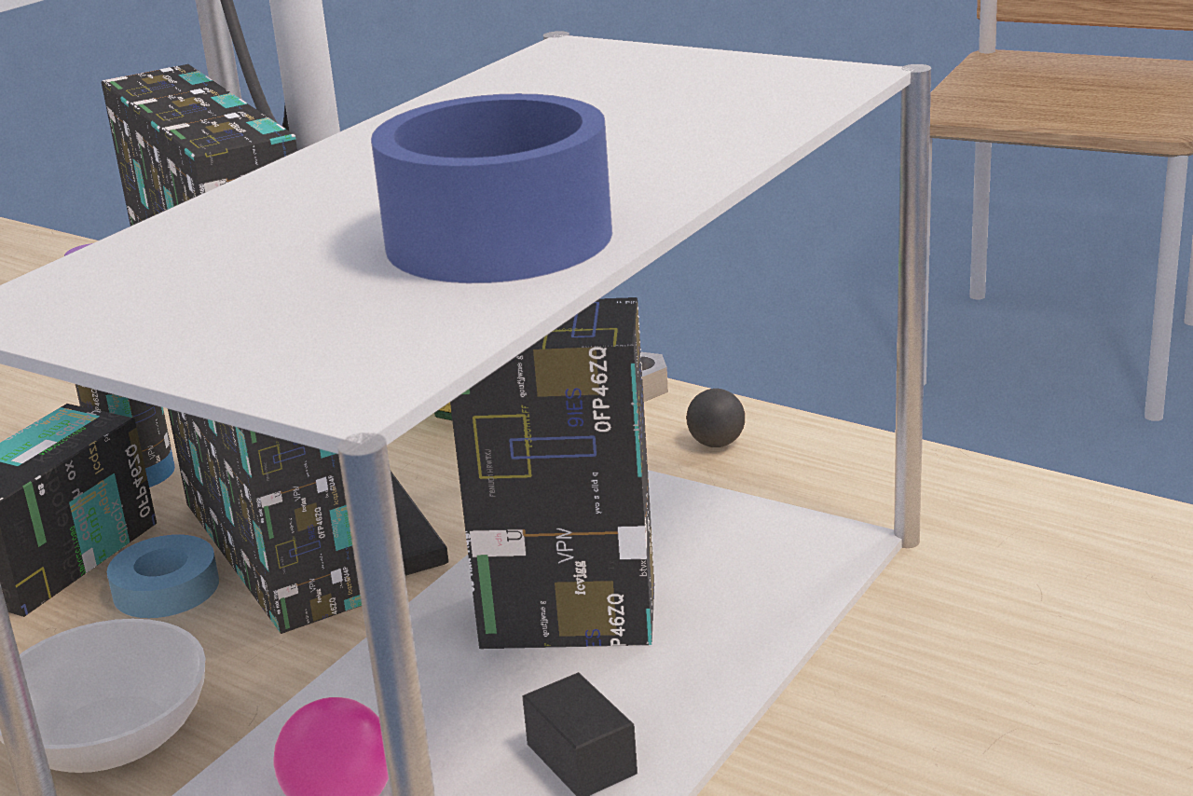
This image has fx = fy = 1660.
The box at (560, 488) appears at a camera distance of 87 centimetres.
In camera coordinates, the spot at pixel (1154, 5) has a depth of 271 centimetres.
Seen from the camera, the ball at (331, 750) lies at a depth of 77 centimetres.
The distance from the box at (560, 488) to the ball at (331, 750) is 18 centimetres.
From the viewpoint of this photo, the spot at pixel (843, 614) is 93 centimetres away.
